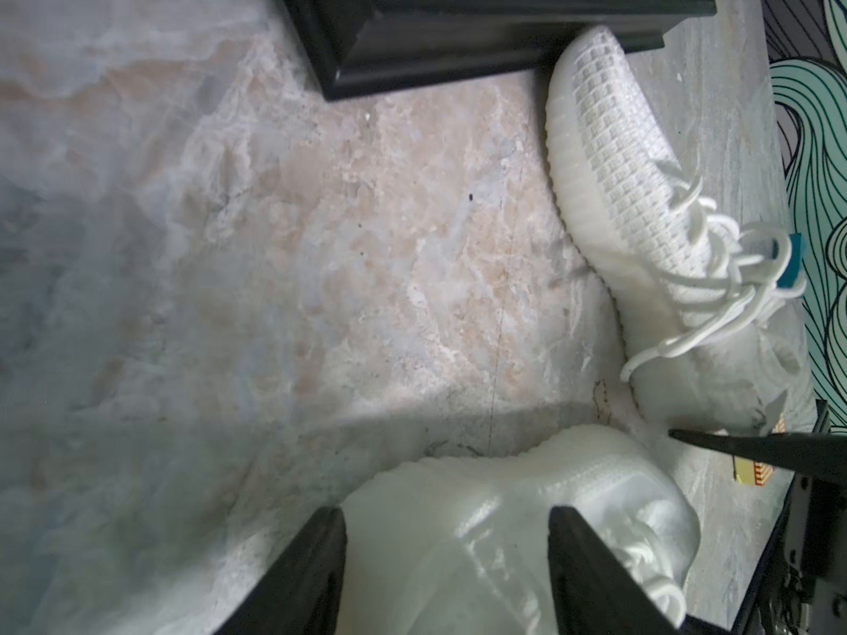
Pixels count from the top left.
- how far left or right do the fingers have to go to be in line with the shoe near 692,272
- My estimate is 13.1 centimetres right.
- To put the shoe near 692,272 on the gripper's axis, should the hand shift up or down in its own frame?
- Move up.
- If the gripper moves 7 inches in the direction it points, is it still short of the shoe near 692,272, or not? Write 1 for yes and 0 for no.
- 0
